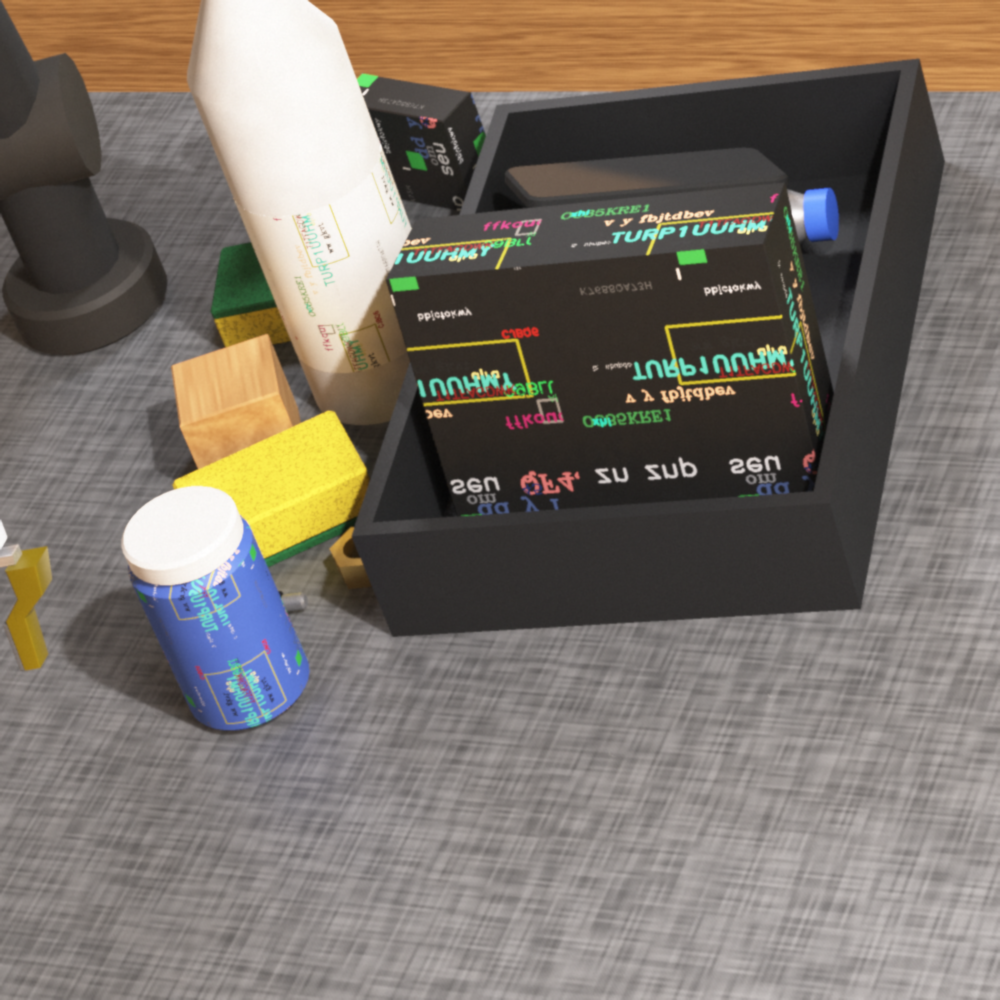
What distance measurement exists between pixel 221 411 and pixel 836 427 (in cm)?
38.0

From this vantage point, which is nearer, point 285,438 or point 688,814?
point 688,814

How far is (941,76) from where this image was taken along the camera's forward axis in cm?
347.4

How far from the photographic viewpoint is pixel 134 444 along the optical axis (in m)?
2.168

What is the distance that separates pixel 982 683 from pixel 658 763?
0.549 ft

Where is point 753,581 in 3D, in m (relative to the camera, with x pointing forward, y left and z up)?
(1.888, -0.131, -0.042)

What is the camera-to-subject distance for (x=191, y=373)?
6.896 ft

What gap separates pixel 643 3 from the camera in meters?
3.715

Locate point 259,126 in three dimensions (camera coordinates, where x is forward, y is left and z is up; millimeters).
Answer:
(1983, 131, 203)

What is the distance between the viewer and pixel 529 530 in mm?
1896

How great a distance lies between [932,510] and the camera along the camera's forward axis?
192.8cm

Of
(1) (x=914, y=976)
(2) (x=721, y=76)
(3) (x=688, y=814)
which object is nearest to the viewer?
(1) (x=914, y=976)

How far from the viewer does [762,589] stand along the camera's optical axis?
189.1 cm

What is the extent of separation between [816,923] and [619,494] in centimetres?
32.5

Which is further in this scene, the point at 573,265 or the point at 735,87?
the point at 735,87

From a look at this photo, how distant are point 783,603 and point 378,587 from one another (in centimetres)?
21.9

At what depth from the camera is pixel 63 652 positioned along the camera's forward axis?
6.693ft

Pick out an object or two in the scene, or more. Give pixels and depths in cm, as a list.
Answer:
- jar (214, 608): 188.7 cm
- phone (641, 176): 208.3 cm
